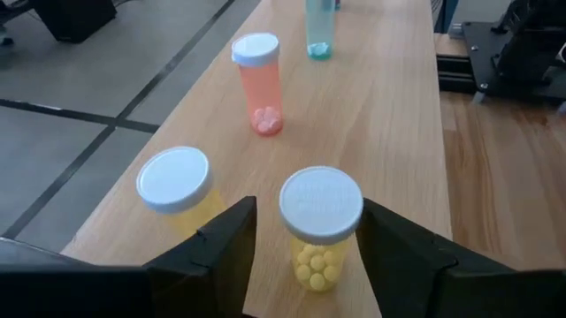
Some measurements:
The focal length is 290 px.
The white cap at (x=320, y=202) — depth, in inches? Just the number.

3.4

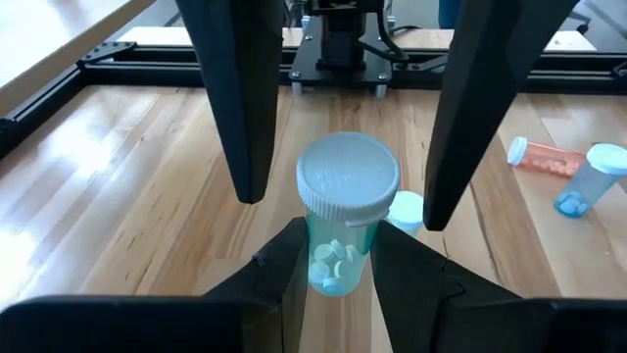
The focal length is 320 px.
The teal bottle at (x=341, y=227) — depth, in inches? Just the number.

3.3

